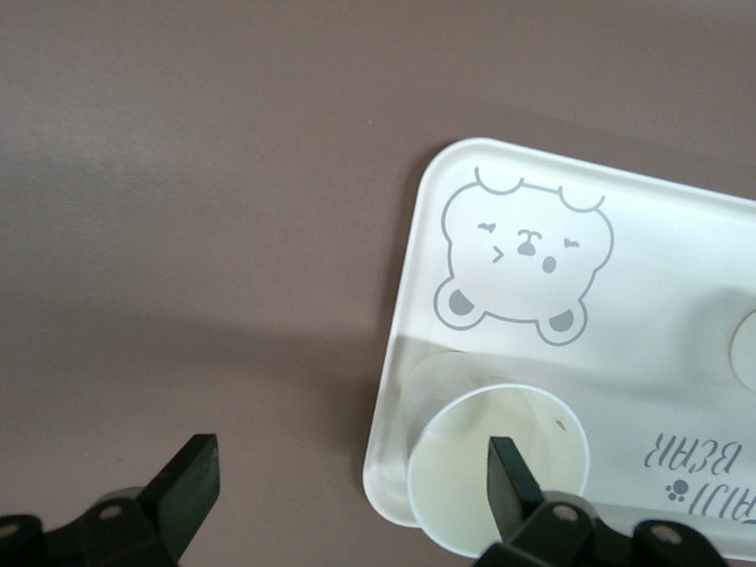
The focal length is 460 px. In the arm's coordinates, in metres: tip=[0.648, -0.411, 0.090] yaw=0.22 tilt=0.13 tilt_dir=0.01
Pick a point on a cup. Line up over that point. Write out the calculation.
Cup: at (455, 434)
Where the gripper would land: (342, 380)
Error right in the picture ≈ 0.064 m
Error up in the picture ≈ -0.034 m
Picture right, in the arm's axes = (cos(yaw), sin(yaw)) = (cos(0.22), sin(0.22)) = (0.976, 0.218)
Picture up, in the arm's axes = (-sin(yaw), cos(yaw)) = (-0.218, 0.976)
Move = error right × picture right + error up × picture up = 0.064 × (0.976, 0.218) + (-0.034) × (-0.218, 0.976) = (0.070, -0.019) m
Target = tip + move = (0.648, -0.411) + (0.070, -0.019) = (0.718, -0.430) m
Length of the move = √(0.070² + (-0.019)²) = 0.073 m
Lined up before moving (within 0.02 m)? 0.073 ≥ 0.02, so no
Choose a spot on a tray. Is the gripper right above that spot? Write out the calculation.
Tray: at (599, 280)
Where the gripper would land: (342, 380)
Error right in the picture ≈ 0.151 m
Error up in the picture ≈ 0.053 m
Picture right, in the arm's axes = (cos(yaw), sin(yaw)) = (cos(0.22), sin(0.22)) = (0.976, 0.218)
Picture up, in the arm's axes = (-sin(yaw), cos(yaw)) = (-0.218, 0.976)
Move = error right × picture right + error up × picture up = 0.151 × (0.976, 0.218) + 0.053 × (-0.218, 0.976) = (0.136, 0.085) m
Target = tip + move = (0.648, -0.411) + (0.136, 0.085) = (0.784, -0.326) m
Length of the move = √(0.136² + 0.085²) = 0.160 m
Lined up (within 0.02 m)? 0.160 ≥ 0.02, so no
